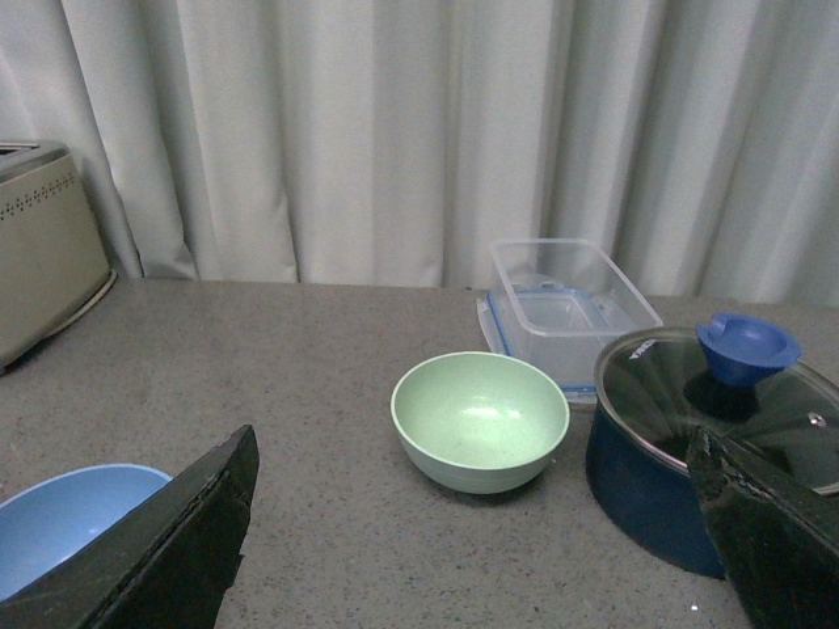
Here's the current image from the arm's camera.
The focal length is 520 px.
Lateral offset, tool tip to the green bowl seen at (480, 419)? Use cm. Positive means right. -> 4.3
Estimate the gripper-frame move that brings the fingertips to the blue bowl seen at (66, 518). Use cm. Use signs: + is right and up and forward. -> (-24.2, -21.4, 15.4)
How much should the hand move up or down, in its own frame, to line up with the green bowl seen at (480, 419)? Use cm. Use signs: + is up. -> -22.9
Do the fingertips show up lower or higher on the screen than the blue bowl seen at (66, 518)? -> higher
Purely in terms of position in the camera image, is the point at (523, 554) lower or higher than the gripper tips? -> lower
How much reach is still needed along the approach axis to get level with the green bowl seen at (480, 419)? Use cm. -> 27.1
